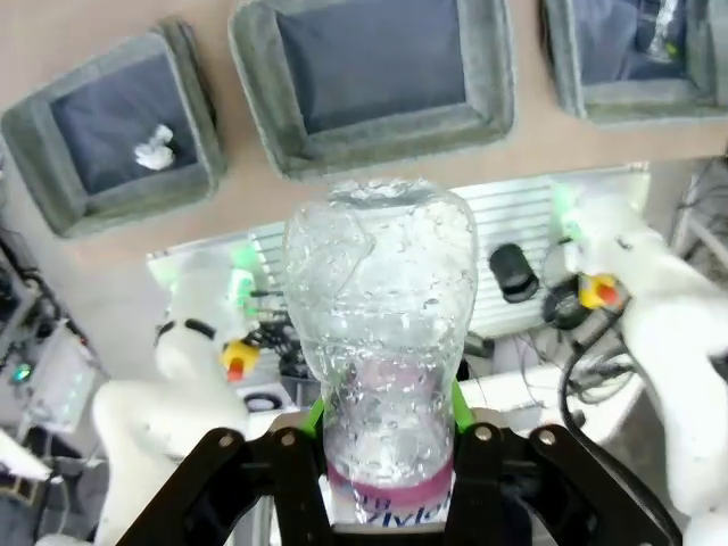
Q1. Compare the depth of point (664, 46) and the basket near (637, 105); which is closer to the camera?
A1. Point (664, 46).

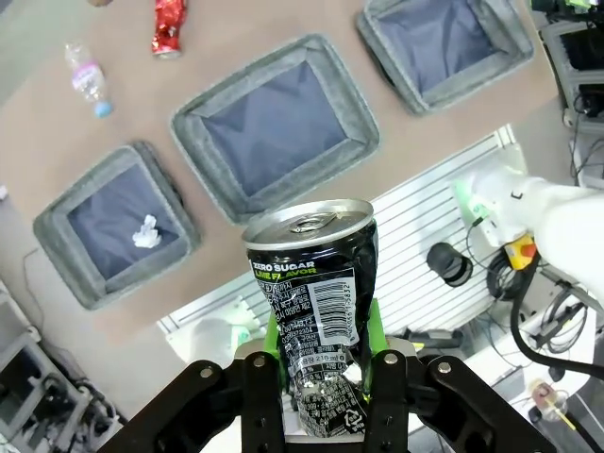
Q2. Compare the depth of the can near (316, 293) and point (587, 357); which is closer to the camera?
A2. The can near (316, 293).

